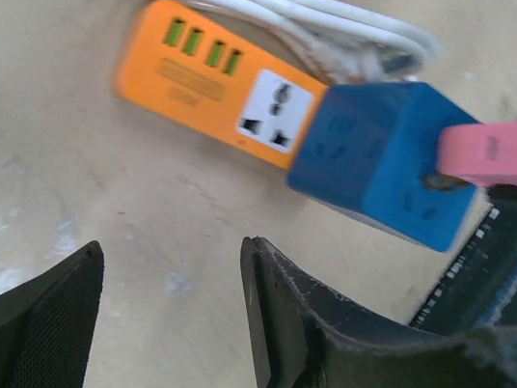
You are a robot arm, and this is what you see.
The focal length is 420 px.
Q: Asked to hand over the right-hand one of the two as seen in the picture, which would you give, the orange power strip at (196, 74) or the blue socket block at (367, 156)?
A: the blue socket block
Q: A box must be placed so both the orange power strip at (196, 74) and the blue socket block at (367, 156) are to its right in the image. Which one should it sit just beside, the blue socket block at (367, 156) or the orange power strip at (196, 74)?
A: the orange power strip
